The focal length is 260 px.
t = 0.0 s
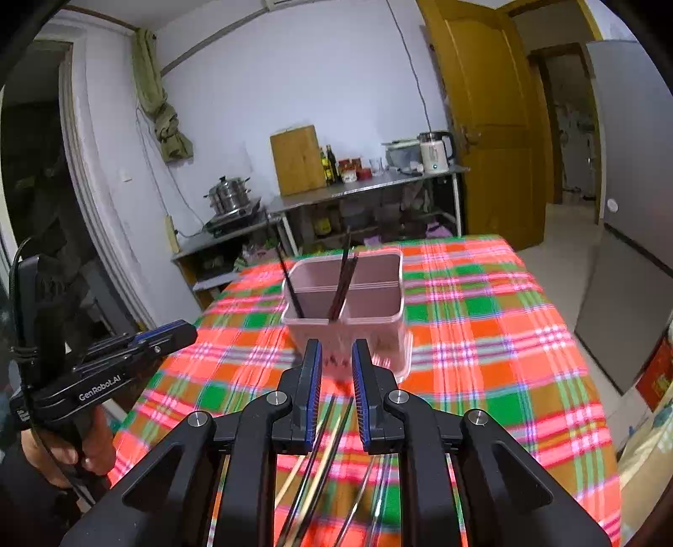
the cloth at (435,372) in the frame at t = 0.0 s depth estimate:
0.3 meters.
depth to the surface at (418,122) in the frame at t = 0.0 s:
1.5 meters.
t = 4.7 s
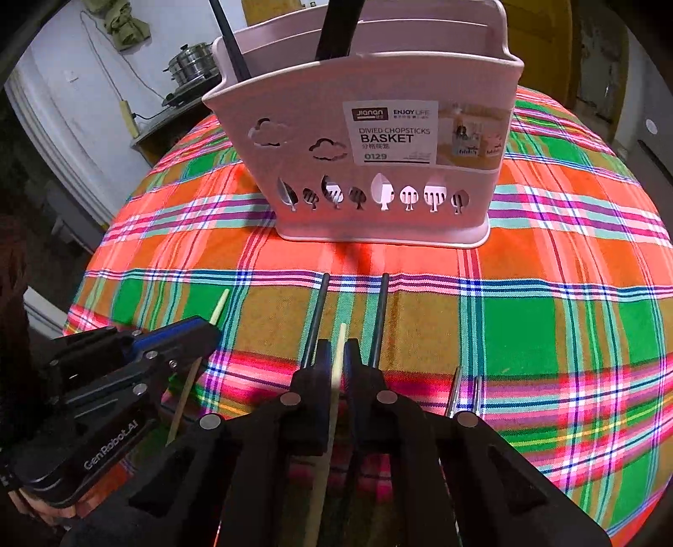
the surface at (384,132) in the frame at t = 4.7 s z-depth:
0.1 meters.
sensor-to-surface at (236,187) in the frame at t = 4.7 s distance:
0.2 meters.
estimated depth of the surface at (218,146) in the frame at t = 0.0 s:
1.5 meters.
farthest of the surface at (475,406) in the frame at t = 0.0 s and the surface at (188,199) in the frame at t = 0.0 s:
The surface at (188,199) in the frame at t = 0.0 s.
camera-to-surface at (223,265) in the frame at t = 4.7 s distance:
0.2 meters.
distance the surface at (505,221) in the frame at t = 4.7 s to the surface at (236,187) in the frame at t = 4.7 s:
0.2 meters.
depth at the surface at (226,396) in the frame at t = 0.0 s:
0.4 meters.
